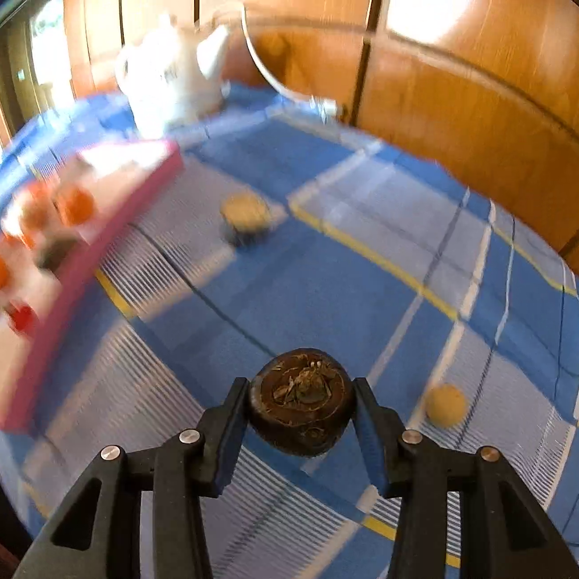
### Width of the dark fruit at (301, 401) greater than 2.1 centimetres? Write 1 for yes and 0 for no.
1

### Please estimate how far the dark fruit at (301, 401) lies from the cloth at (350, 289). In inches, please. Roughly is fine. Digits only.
4

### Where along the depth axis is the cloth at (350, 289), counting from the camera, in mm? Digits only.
191

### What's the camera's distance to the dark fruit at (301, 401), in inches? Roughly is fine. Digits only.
4

